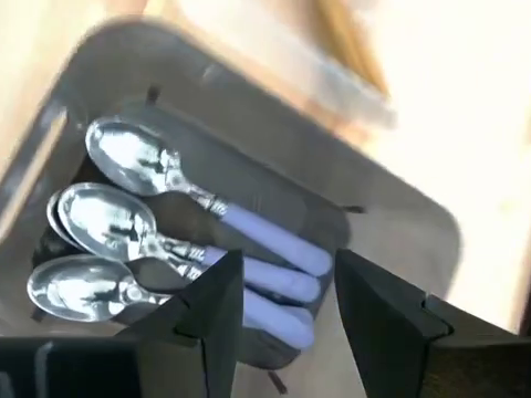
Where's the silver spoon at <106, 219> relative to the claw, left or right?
Should be left.
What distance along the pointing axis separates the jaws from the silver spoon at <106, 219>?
Close to 2.8 inches.
